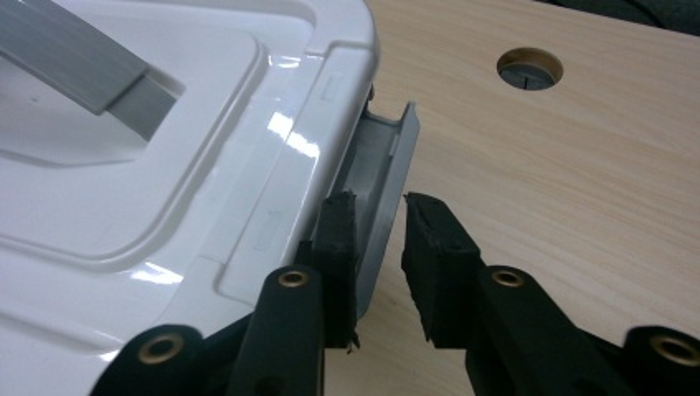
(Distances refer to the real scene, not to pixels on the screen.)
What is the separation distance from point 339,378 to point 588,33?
32.9 centimetres

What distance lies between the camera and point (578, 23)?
0.999 feet

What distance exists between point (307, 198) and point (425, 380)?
14.4 cm

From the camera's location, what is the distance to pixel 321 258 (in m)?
0.074

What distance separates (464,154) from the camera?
25.4 centimetres

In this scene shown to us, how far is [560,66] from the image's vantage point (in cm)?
28.5

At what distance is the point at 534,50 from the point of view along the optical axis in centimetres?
29.8

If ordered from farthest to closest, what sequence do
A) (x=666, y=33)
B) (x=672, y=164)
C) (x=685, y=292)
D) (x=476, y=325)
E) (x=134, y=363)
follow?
1. (x=666, y=33)
2. (x=672, y=164)
3. (x=685, y=292)
4. (x=476, y=325)
5. (x=134, y=363)

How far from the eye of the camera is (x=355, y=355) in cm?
19.9

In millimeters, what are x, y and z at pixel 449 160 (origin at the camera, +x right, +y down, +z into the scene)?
(71, -26, 253)

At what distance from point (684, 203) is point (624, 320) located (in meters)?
0.089

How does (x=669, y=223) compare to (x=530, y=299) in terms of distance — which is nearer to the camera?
(x=530, y=299)

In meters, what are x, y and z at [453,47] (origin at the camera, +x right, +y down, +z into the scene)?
(0.090, -0.130, 0.309)

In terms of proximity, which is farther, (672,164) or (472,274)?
(672,164)

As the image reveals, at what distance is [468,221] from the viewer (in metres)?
0.229

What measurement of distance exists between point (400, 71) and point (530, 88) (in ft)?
0.343

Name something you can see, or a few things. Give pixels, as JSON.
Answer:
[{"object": "lid", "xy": [164, 188]}, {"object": "grey side latch", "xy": [382, 174]}]

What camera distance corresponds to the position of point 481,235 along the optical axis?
224mm
